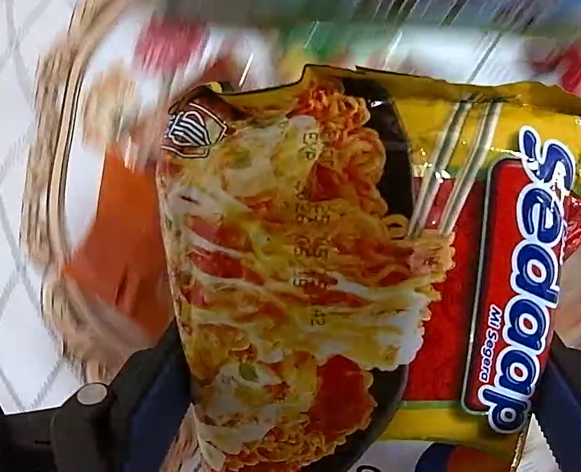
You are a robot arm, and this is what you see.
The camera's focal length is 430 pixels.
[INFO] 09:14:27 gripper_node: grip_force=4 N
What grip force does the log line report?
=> 4 N
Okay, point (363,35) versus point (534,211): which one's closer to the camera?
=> point (534,211)
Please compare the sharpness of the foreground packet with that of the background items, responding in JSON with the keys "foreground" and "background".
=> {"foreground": "relatively sharp", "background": "blurred"}
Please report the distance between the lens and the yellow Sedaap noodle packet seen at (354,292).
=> around 0.083m
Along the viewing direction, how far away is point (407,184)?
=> around 0.078m
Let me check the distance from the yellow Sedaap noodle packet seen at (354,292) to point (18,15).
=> around 0.374m
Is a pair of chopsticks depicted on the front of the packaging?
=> Yes, a pair of chopsticks is depicted on the packaging.
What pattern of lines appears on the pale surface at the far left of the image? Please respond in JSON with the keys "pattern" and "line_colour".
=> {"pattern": "diagonal crossing lines", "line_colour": "grey"}
